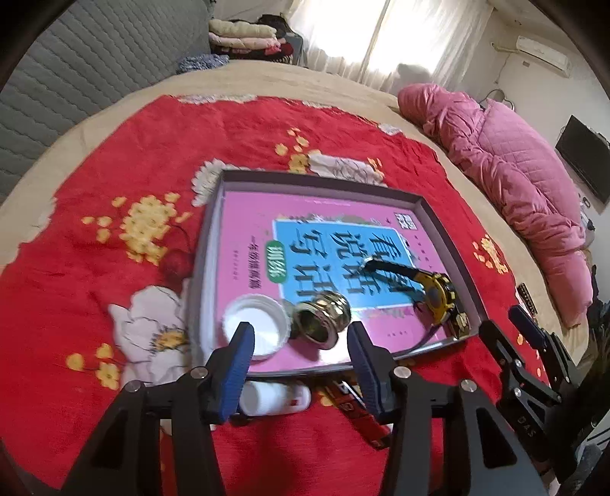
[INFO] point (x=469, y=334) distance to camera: 20 centimetres
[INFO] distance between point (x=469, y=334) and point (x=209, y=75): 116 centimetres
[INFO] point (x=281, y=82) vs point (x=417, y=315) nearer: Point (x=417, y=315)
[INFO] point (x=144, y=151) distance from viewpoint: 29 centimetres
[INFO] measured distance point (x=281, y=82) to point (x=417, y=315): 98 centimetres
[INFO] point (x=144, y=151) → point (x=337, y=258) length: 35 centimetres
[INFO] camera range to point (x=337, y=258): 25 centimetres
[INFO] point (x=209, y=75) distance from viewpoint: 68 centimetres
